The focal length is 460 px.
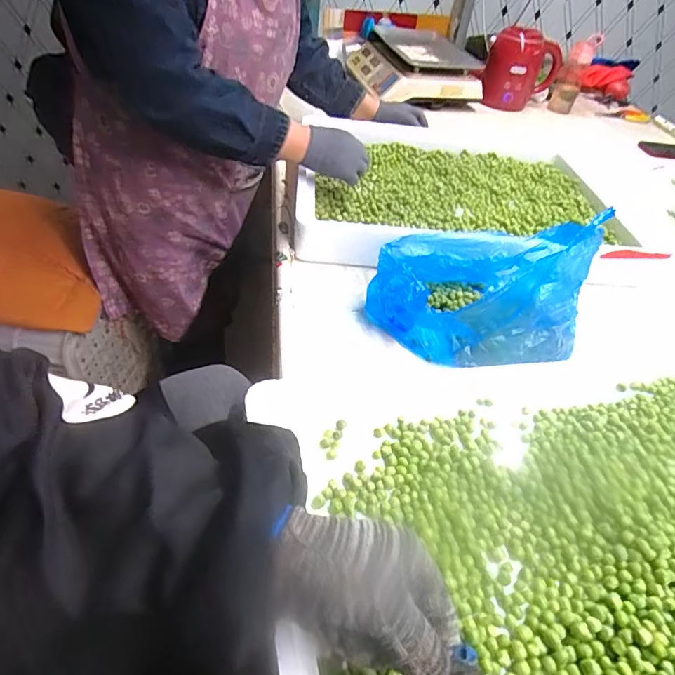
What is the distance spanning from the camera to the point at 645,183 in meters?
1.006

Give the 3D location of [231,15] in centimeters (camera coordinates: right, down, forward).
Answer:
(-13.7, -41.5, 60.0)

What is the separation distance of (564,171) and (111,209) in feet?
2.849

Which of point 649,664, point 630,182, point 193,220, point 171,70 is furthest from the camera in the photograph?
point 630,182

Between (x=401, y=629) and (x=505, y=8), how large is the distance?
1588 millimetres

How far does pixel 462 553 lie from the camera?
36.8 centimetres

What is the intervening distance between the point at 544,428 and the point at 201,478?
364mm

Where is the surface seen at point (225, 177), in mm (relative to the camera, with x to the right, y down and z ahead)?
(-193, -276, 803)

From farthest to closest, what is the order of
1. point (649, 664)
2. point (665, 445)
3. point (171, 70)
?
1. point (171, 70)
2. point (665, 445)
3. point (649, 664)

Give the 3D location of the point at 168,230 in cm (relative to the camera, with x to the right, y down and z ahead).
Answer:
(-29.8, -18.8, 81.6)

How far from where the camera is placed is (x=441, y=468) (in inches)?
16.65

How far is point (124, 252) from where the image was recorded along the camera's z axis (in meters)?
0.838

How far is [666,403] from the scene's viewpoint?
535mm

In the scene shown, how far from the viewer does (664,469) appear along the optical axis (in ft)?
1.478

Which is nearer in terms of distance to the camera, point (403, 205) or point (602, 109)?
point (403, 205)

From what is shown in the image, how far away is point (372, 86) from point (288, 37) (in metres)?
0.538

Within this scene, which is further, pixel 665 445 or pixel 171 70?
pixel 171 70

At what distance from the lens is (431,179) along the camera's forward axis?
2.843 ft

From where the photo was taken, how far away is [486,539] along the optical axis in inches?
15.01

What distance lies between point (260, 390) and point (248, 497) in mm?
191

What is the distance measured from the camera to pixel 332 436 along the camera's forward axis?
42.9cm

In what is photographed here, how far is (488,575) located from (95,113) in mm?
789

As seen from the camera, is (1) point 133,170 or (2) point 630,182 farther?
(2) point 630,182
